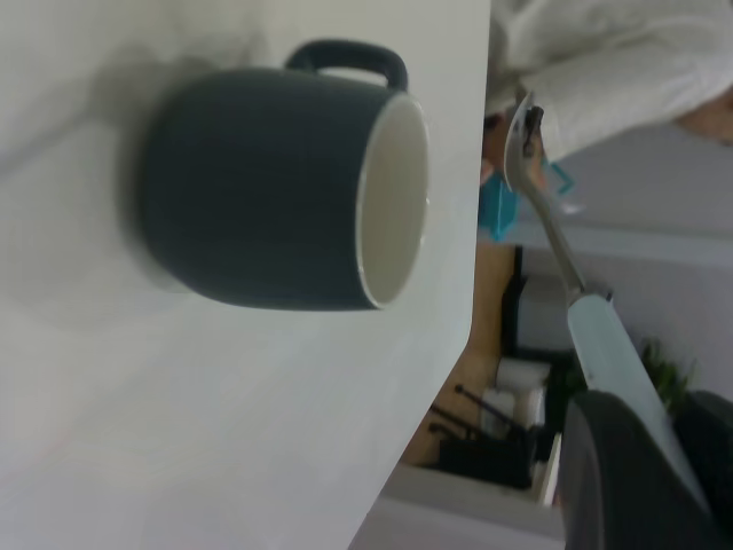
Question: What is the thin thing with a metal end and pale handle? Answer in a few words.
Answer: a spoon

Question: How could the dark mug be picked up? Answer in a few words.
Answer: by its handle

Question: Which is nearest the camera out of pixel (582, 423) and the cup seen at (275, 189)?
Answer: Pixel (582, 423) is closest.

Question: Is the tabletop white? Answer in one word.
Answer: yes

